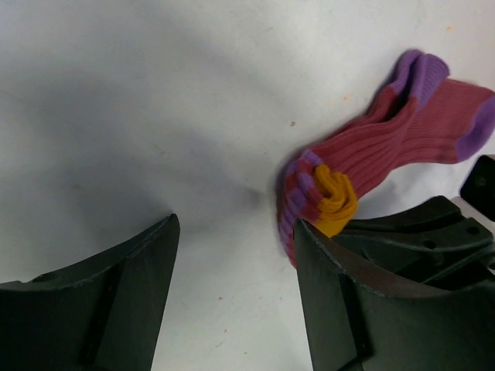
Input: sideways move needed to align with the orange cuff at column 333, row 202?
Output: 5.4 cm right
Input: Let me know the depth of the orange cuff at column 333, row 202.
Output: 16.9 cm
